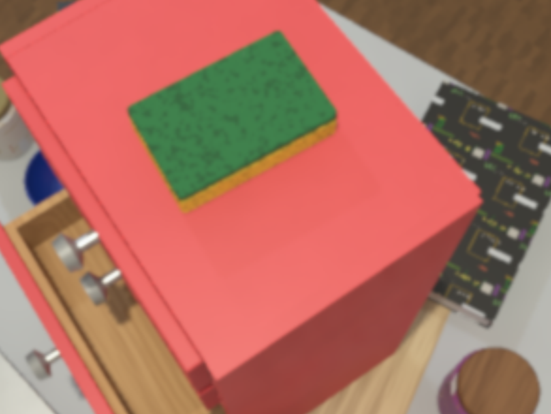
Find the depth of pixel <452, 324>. 909 mm
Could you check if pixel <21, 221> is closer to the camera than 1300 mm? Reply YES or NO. YES
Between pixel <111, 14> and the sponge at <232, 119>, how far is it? 130 mm
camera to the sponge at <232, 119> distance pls 502 mm
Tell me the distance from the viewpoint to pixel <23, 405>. 866 mm
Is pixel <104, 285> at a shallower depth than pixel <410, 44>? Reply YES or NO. YES
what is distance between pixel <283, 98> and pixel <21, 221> 310 mm
